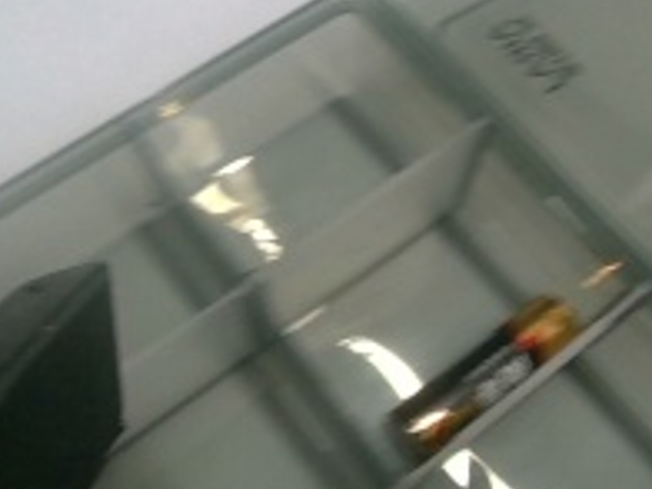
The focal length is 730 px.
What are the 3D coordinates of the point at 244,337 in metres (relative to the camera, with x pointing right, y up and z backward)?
(-0.018, -0.021, -0.162)

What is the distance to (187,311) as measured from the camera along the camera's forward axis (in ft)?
0.60

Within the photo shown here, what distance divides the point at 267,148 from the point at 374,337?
6.2 centimetres

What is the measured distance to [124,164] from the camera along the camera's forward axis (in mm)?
166

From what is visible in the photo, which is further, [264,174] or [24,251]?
[264,174]

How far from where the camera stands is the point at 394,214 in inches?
6.52

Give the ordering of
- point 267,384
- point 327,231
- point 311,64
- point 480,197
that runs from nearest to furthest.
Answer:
point 327,231
point 267,384
point 480,197
point 311,64

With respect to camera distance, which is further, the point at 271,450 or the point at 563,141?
the point at 563,141

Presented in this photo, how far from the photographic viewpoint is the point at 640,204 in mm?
195

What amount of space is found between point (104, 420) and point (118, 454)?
0.272 feet

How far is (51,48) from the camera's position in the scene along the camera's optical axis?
21.7 cm

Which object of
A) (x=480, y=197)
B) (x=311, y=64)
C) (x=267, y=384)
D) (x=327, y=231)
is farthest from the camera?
(x=311, y=64)

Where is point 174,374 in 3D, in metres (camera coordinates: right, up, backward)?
(-0.032, -0.028, -0.153)

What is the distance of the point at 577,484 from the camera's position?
0.17 meters

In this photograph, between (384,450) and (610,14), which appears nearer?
(384,450)

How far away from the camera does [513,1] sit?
0.22 meters

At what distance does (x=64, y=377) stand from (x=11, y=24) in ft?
0.57

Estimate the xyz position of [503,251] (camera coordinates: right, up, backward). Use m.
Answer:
(0.047, -0.002, -0.189)

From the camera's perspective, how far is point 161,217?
19.2cm

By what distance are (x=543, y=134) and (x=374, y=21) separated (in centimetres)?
5.9

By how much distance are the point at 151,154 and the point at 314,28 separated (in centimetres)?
5.2

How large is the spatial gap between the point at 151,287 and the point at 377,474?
0.07 meters

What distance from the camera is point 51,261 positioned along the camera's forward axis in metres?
0.18
